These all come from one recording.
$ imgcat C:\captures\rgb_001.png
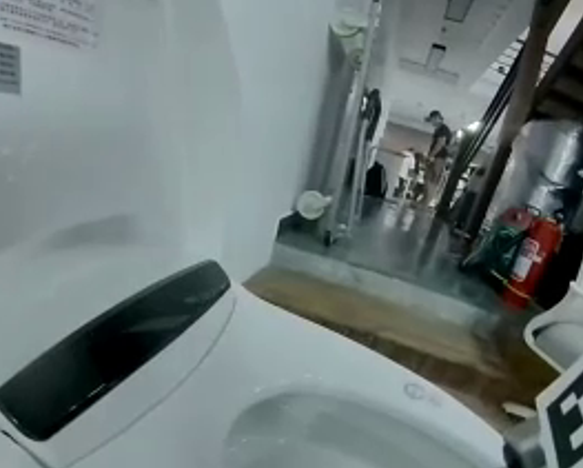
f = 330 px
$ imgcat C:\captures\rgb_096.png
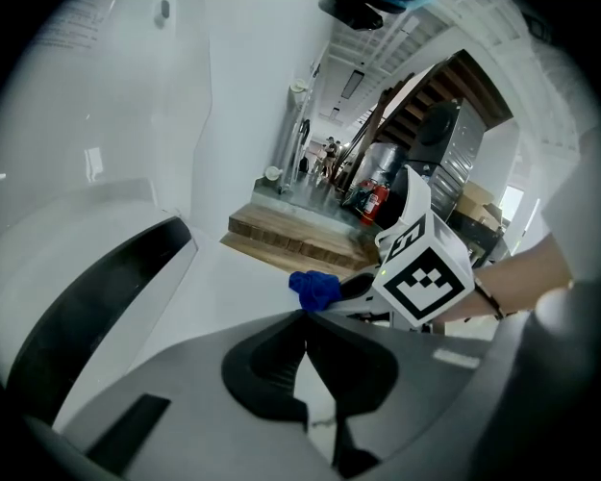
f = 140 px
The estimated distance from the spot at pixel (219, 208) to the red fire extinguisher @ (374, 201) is 1378 millimetres.
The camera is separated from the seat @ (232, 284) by 206 millimetres.
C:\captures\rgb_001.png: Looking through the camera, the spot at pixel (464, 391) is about 995 millimetres away.
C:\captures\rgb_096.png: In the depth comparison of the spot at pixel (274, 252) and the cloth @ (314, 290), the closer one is the cloth @ (314, 290).
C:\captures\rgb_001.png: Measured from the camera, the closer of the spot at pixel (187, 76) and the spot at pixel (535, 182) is the spot at pixel (187, 76).
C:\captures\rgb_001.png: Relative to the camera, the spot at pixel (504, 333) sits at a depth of 1221 millimetres.
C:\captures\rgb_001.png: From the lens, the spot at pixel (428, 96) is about 4915 millimetres away.
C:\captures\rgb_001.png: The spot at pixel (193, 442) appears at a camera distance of 218 millimetres.
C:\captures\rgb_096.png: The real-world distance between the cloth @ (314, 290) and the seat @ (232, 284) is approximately 126 millimetres.
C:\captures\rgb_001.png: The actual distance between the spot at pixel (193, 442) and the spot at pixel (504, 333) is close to 1399 millimetres.
